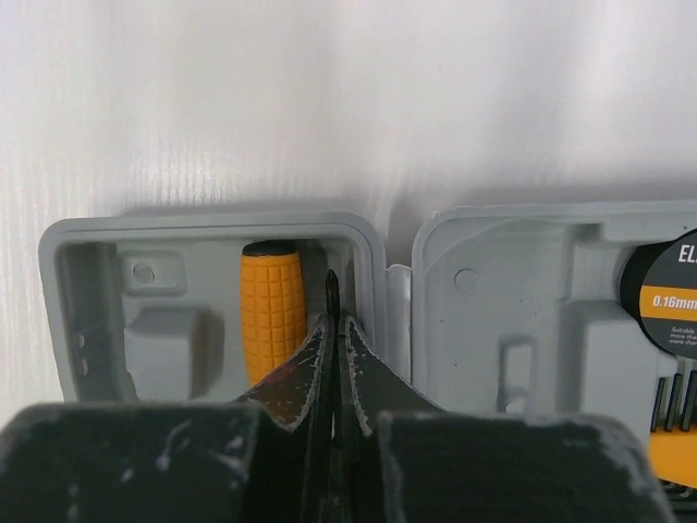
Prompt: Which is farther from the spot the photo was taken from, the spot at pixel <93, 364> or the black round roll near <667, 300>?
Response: spot at pixel <93, 364>

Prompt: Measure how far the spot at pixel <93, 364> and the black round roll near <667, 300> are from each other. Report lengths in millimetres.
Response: 210

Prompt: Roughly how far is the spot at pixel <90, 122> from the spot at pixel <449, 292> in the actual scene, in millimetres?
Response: 146

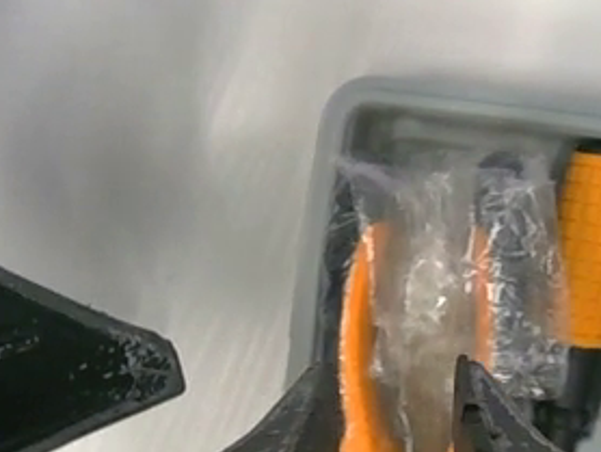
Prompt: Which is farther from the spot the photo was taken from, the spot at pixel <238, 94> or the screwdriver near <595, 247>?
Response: spot at pixel <238, 94>

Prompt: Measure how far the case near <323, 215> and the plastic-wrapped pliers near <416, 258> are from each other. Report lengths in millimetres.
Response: 30

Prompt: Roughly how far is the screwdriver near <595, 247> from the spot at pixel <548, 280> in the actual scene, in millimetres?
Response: 16

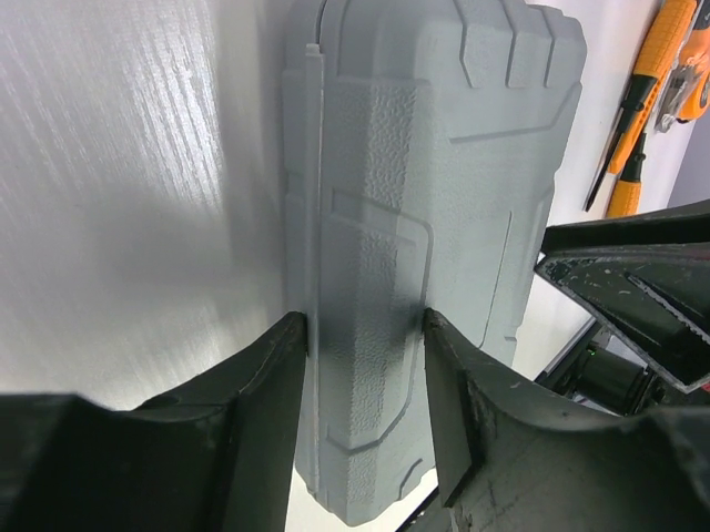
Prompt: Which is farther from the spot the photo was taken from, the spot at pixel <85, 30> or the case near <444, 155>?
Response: case near <444, 155>

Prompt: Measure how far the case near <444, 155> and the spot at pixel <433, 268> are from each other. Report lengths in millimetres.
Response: 36

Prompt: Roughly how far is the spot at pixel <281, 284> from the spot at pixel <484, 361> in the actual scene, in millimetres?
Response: 83

